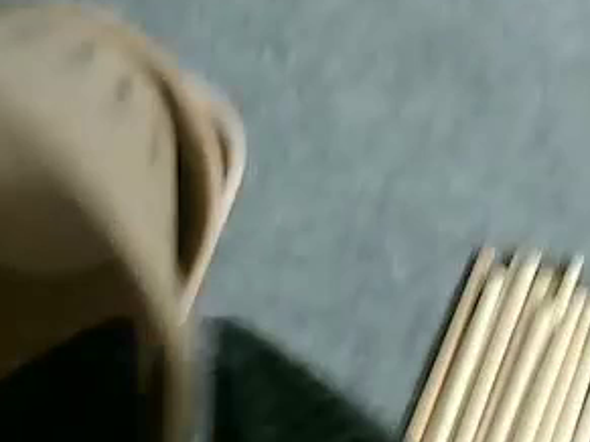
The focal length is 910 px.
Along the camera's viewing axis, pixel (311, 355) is 0.336 meters out.
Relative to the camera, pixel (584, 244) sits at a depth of 0.375 meters.
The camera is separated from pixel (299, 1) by 0.379 meters.
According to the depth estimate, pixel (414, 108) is 0.376 meters from the camera.
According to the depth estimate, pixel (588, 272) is 0.372 meters from the camera.
